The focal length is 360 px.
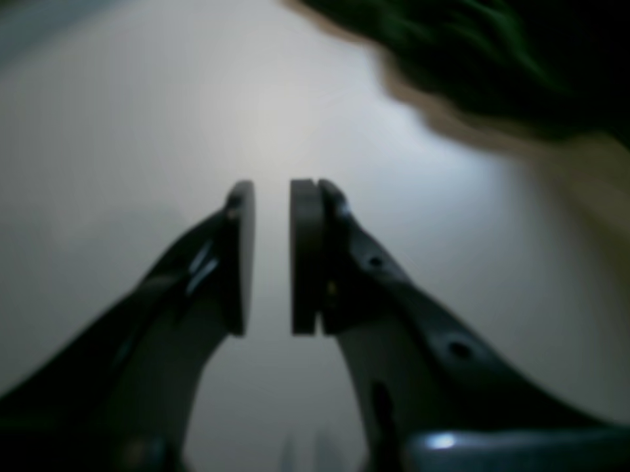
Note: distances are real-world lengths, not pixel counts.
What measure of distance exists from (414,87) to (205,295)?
215 millimetres

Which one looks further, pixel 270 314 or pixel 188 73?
pixel 188 73

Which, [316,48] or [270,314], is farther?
[316,48]

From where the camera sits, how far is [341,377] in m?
0.176

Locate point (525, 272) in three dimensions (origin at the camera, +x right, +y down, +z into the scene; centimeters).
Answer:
(10.9, 1.9, 19.5)

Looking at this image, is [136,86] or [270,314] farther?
[136,86]

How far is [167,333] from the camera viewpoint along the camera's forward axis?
0.067m

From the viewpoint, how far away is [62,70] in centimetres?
25.6

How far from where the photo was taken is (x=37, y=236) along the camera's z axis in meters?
0.204

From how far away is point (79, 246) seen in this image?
20.2cm

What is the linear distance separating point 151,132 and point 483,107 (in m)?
0.214

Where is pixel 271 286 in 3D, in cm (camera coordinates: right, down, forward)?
(-2.4, 2.7, 19.3)

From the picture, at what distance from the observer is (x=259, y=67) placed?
0.820ft

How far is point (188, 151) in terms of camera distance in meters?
0.226

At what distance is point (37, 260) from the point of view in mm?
199

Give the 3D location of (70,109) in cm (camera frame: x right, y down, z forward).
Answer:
(-17.6, -9.1, 24.2)

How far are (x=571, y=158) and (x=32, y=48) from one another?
1.288 feet

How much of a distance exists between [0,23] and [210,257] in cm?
36.7

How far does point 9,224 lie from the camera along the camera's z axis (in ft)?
0.683

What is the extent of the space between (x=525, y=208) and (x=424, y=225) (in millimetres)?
57

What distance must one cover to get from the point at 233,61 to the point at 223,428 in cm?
23.5
